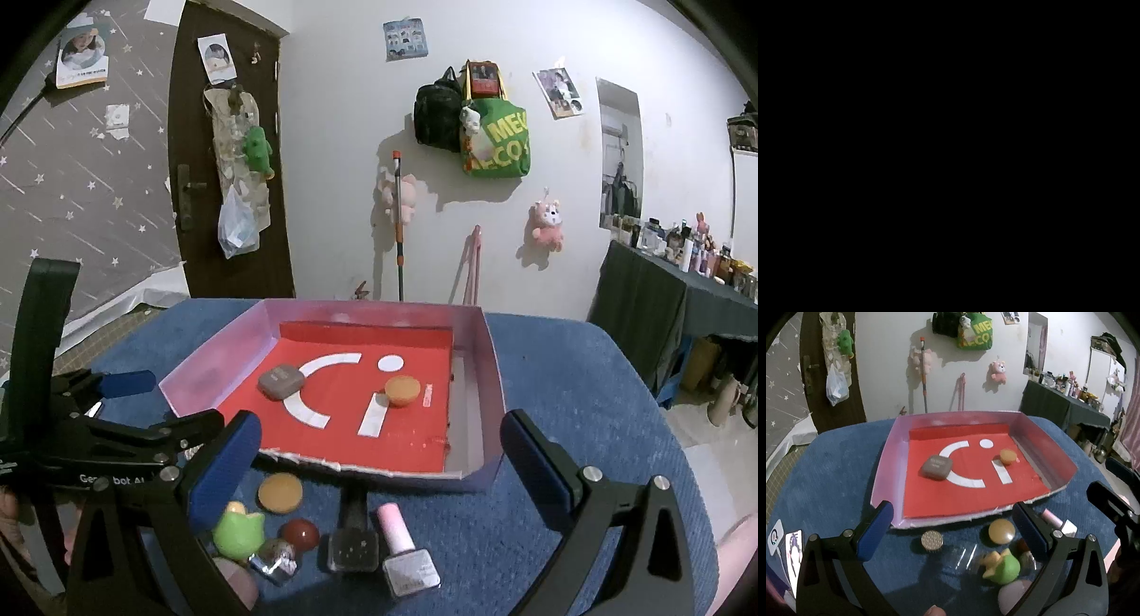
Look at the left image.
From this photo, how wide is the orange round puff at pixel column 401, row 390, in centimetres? 3.9 centimetres
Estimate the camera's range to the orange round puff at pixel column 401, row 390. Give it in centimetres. 29.9 centimetres
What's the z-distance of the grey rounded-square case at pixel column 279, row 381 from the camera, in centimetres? 31.7 centimetres
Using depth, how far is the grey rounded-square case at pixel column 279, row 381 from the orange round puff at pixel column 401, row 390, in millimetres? 139 millimetres
